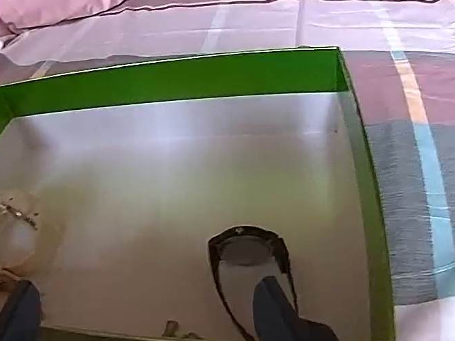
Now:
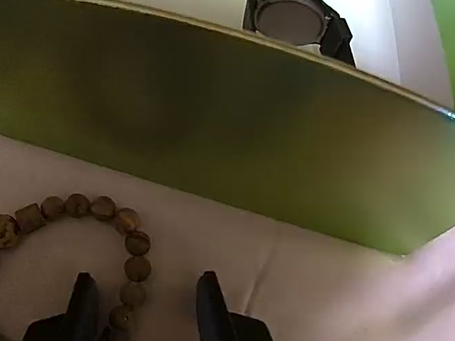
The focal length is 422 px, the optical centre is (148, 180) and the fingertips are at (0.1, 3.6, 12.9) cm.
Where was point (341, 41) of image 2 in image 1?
[282, 256]
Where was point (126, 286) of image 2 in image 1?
out of view
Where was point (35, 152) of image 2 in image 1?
out of view
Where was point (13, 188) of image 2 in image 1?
out of view
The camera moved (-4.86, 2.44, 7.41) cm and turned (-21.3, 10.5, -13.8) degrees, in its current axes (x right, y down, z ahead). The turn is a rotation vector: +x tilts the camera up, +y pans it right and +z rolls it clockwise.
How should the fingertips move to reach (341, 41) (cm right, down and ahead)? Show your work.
Match in image 1: (282, 256)
Lens distortion: too large to triangulate
Estimated depth ≈ 14.6 cm
Right of the camera ≈ 7.5 cm
Down from the camera ≈ -5.4 cm
Offset = (right, down, depth) - fingertips = (7.5, -5.4, 14.6) - (0.1, 3.6, 12.9) = (7.4, -9.0, 1.7) cm
Would the fingertips close on that exact spot? no
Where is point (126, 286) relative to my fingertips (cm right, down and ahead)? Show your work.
Match in image 1: out of view, so can't triangulate
Estimated depth ≈ 12.3 cm
Right of the camera = (x - centre x) · depth / focal length = (126 - 148) · 12.3 / 422 = -0.6 cm
Down from the camera = (y - centre y) · depth / focal length = (286 - 180) · 12.3 / 422 = 3.1 cm
Offset = (right, down, depth) - fingertips = (-0.6, 3.1, 12.3) - (0.1, 3.6, 12.9) = (-0.7, -0.5, -0.6) cm
Would the fingertips close on that exact spot? yes
